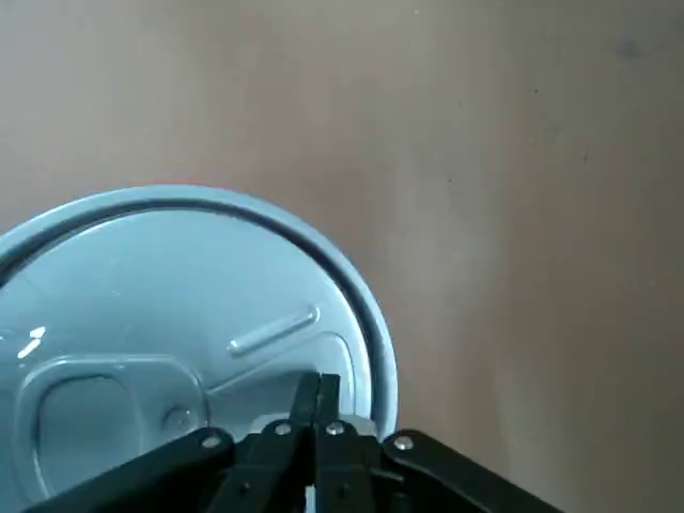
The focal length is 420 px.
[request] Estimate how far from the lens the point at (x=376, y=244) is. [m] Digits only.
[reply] 0.389
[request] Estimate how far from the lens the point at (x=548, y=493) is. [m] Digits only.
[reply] 0.458
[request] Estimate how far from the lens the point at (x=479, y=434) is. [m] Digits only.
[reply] 0.427
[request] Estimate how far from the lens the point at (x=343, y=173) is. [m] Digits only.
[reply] 0.379
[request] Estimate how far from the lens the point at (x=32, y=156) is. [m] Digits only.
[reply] 0.301
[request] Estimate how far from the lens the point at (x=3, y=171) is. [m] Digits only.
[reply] 0.295
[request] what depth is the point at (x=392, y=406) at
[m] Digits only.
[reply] 0.169
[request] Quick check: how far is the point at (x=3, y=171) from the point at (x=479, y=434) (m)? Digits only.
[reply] 0.474
